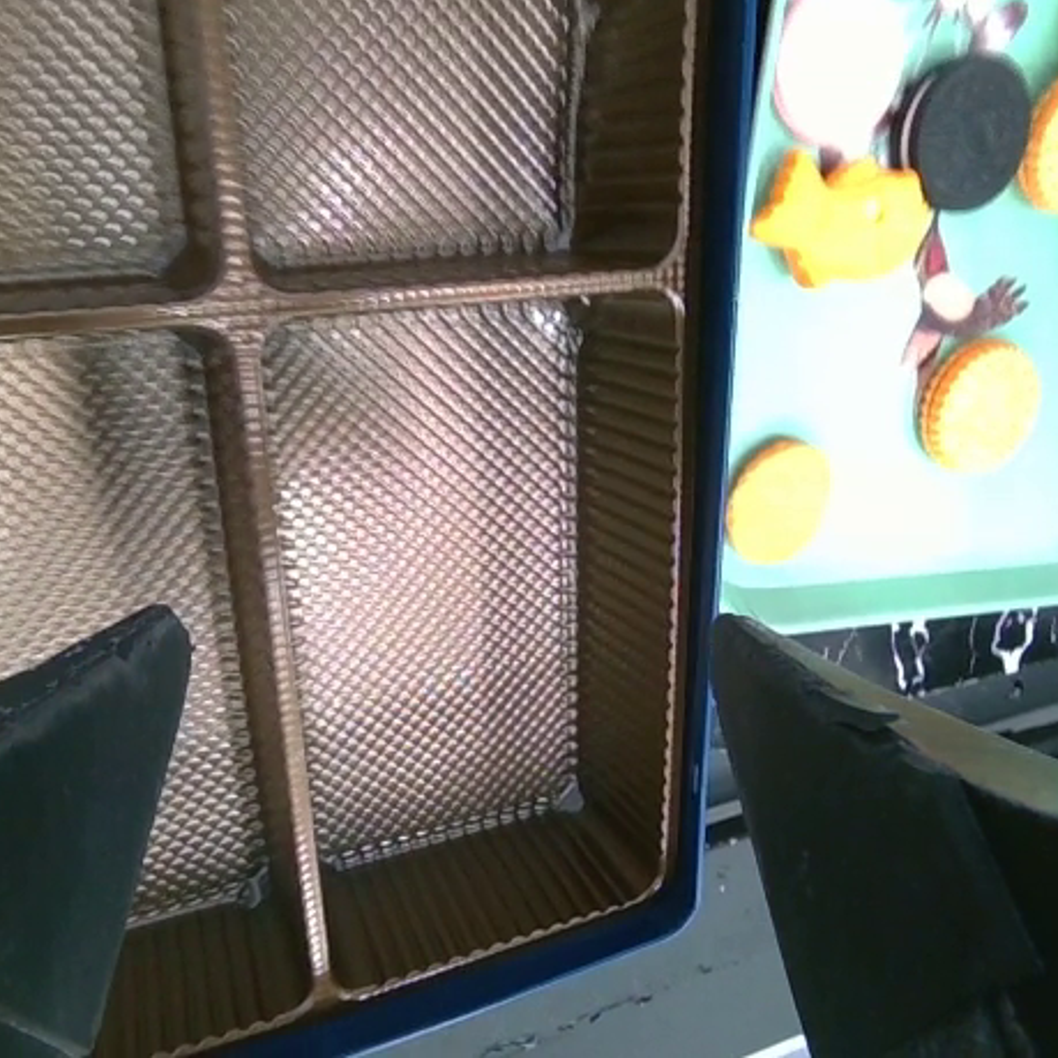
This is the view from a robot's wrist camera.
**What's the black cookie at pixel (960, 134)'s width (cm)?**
4.6

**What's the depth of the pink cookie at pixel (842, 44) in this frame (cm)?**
25.9

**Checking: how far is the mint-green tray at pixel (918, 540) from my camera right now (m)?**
0.343

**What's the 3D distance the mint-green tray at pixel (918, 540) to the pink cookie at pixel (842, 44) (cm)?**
18.1

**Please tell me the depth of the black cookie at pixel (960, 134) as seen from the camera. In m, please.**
0.274

